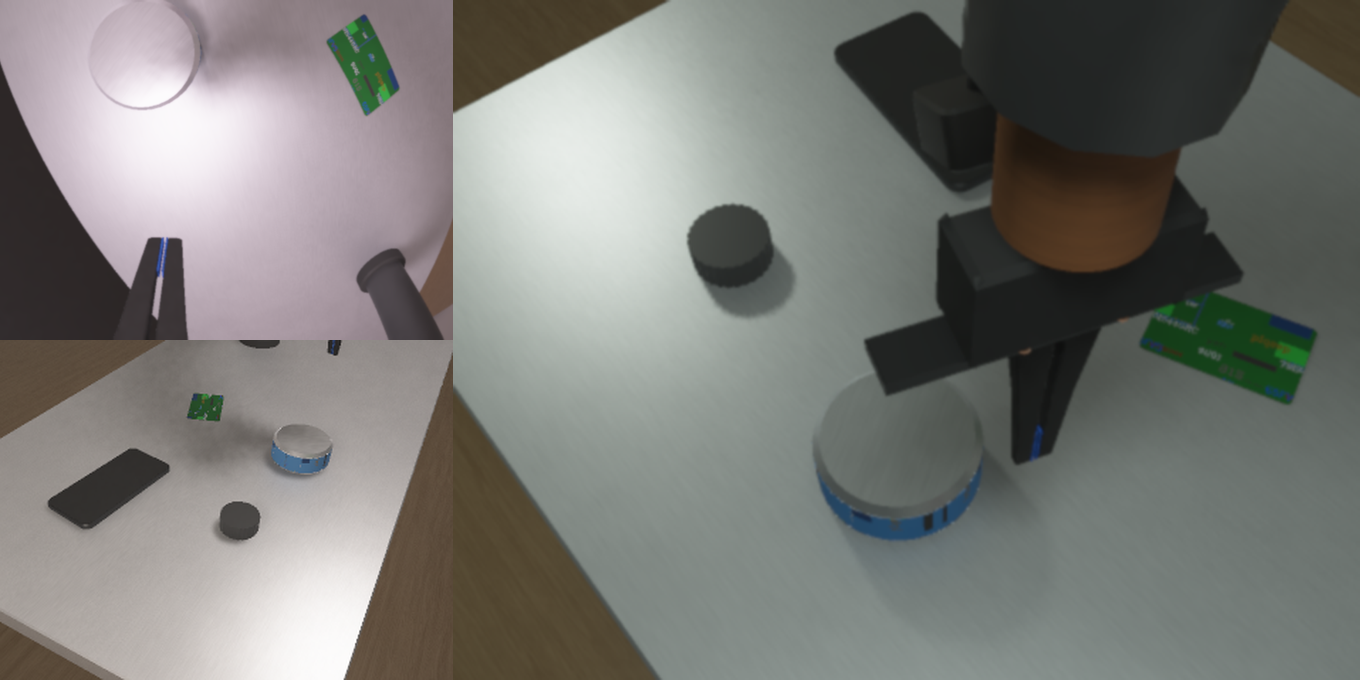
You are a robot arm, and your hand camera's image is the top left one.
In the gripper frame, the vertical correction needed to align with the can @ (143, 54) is 8.0 cm up.
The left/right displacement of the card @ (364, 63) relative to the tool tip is 17.0 cm to the right.
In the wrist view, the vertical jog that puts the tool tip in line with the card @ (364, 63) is 8.6 cm up.
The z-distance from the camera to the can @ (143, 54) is 15.8 cm.
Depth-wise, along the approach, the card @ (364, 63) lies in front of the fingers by 11.9 cm.
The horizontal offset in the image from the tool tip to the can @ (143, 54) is 2.2 cm to the left.
